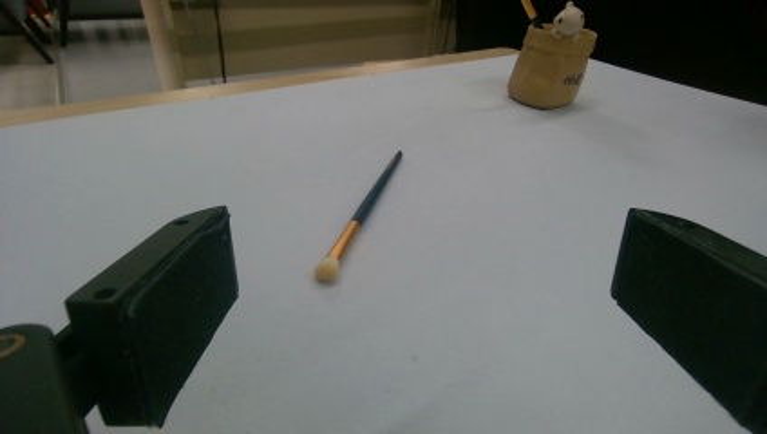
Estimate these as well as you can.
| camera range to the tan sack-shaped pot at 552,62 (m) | 0.413 |
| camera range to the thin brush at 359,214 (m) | 0.243 |
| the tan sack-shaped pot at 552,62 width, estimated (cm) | 7.2 |
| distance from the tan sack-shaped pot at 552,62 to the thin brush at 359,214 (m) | 0.305 |
